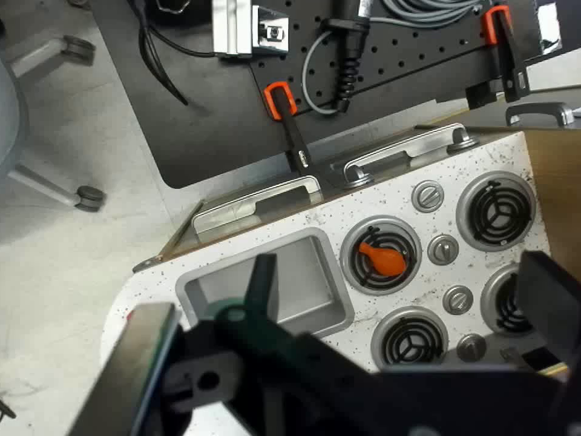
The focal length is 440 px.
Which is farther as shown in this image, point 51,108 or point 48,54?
point 51,108

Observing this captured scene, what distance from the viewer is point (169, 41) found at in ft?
1.61

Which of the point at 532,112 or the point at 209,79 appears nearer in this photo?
the point at 209,79

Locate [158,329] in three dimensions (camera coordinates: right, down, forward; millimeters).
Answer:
(-31, 26, 106)

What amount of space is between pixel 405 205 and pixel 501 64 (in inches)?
9.35

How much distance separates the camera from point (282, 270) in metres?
0.78

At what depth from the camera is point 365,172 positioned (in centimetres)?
72.5

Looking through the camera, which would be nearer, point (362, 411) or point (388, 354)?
point (362, 411)

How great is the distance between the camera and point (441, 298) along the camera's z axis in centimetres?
70.6

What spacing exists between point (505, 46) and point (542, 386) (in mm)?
542

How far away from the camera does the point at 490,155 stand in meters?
0.67

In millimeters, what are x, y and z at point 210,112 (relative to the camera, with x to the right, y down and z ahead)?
(-90, -121, 516)

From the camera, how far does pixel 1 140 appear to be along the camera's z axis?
744mm

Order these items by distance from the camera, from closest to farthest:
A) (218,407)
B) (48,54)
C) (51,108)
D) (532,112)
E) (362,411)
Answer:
(362,411), (532,112), (218,407), (48,54), (51,108)

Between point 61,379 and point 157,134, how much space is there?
1.11 meters

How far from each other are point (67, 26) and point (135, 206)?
464 millimetres

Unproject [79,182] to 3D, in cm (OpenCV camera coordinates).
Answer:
(-55.3, -9.3, 121.9)

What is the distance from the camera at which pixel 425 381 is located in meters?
0.09

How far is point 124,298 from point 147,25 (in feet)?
1.35

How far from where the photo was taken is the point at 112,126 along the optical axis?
3.897 feet

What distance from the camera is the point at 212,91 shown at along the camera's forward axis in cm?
51.2

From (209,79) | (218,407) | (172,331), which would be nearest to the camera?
(172,331)

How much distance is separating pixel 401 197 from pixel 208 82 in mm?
333
